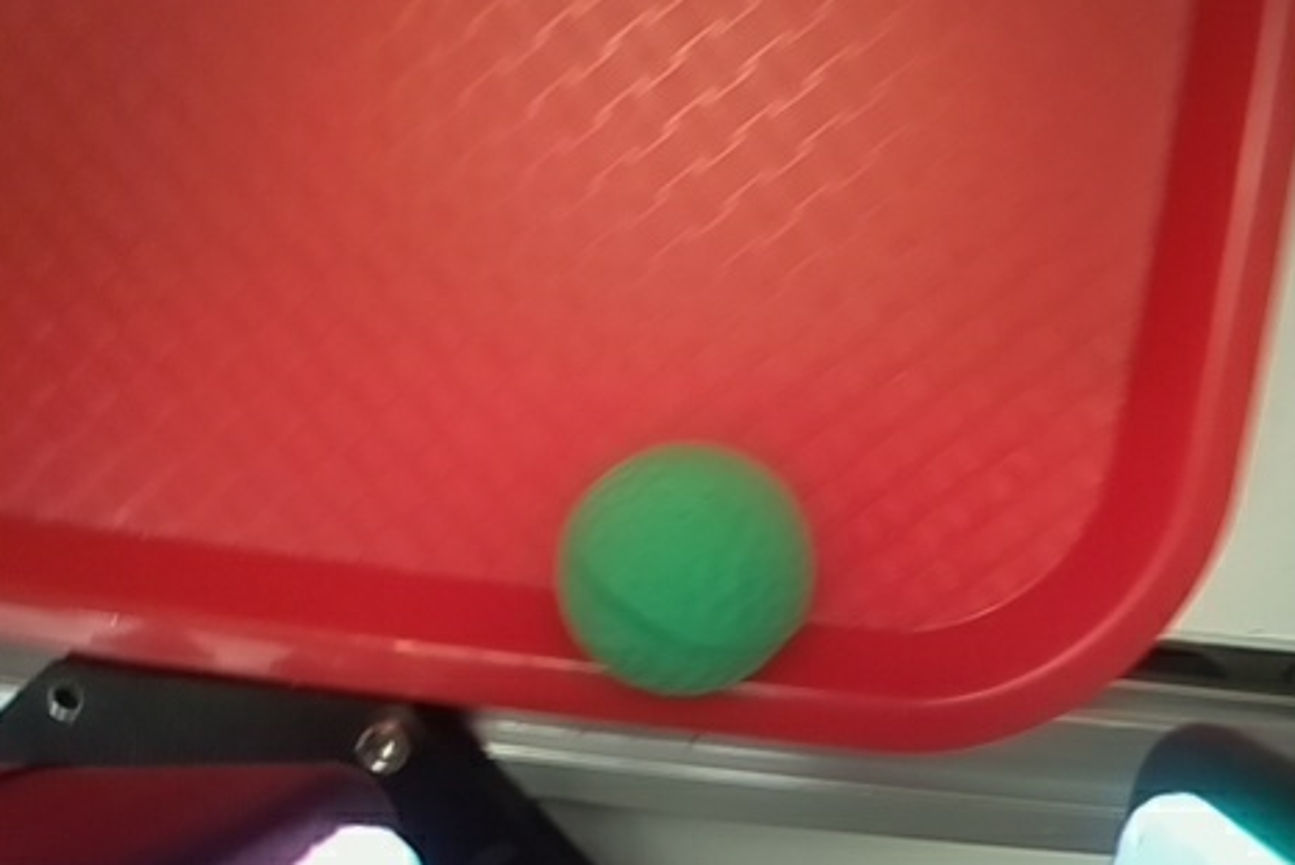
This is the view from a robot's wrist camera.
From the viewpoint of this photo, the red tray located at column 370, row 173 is 16 centimeters away.
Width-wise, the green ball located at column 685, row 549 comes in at 4 centimeters.
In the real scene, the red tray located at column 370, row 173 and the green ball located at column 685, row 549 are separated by 9 centimeters, point to point.
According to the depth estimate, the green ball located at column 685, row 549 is 14 centimeters from the camera.
